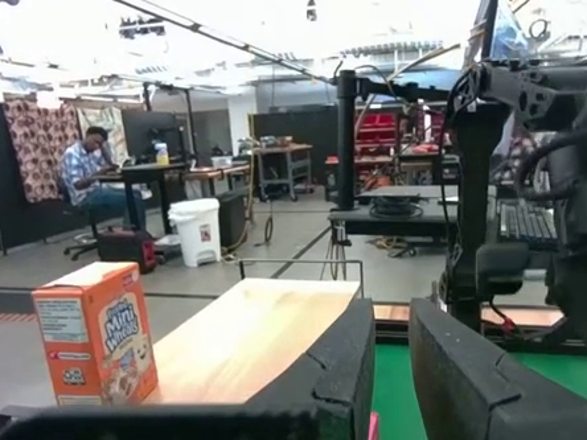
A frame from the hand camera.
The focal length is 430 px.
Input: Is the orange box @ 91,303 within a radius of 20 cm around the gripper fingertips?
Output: nope
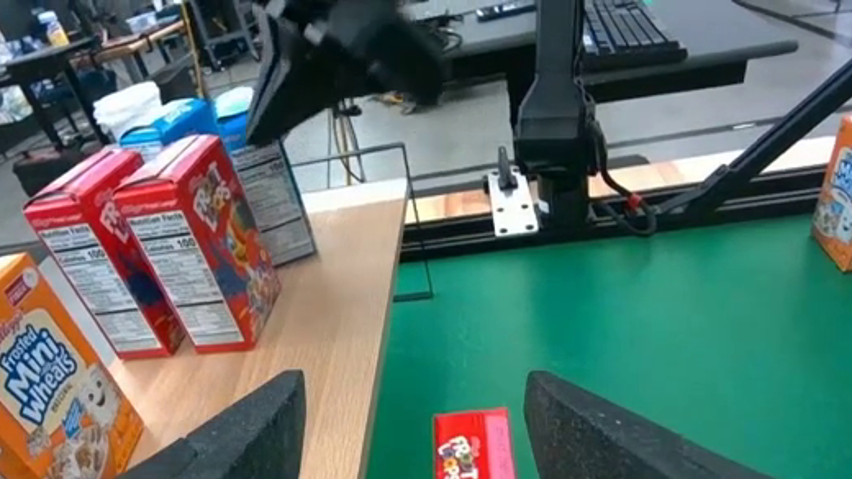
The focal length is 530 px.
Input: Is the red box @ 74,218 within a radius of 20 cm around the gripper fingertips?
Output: nope
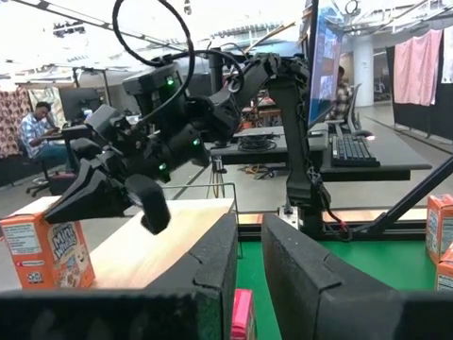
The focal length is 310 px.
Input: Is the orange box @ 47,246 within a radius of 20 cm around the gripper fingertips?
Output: nope
